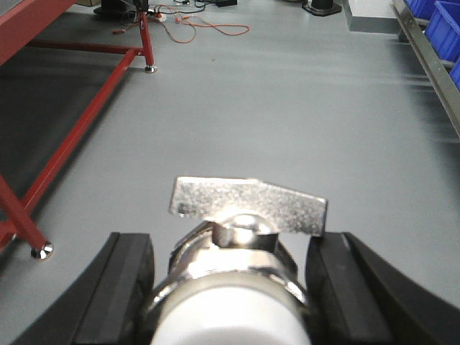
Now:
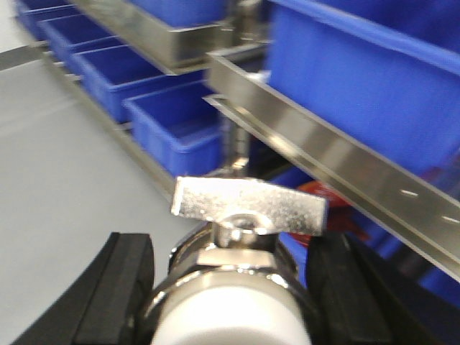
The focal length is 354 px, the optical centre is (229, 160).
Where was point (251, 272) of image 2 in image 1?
moved
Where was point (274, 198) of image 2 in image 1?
moved
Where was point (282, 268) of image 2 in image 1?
on the gripper
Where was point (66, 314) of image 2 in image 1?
on the gripper
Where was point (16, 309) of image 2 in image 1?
[73, 241]
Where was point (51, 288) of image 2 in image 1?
[103, 226]
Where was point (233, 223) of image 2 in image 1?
moved
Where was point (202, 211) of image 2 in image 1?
moved
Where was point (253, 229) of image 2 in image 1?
moved
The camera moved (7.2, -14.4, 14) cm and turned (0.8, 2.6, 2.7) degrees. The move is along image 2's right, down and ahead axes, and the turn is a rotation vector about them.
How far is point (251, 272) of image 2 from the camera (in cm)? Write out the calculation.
In image 1: it moved, so can't triangulate
Depth ≈ 9.9 cm
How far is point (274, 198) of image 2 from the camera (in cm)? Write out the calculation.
In image 1: it moved, so can't triangulate
Depth ≈ 11.3 cm
